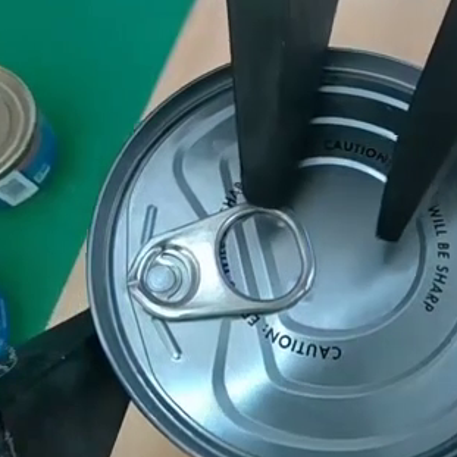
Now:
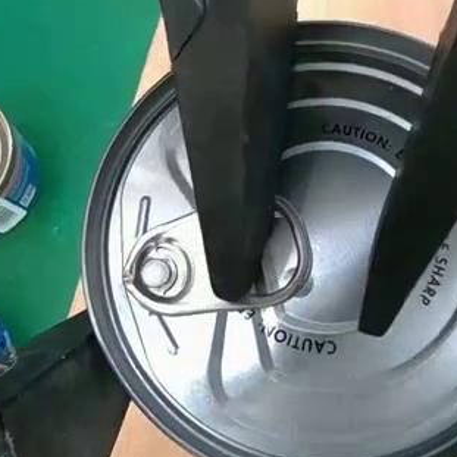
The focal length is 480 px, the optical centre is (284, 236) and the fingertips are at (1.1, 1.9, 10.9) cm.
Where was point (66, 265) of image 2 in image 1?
[71, 242]
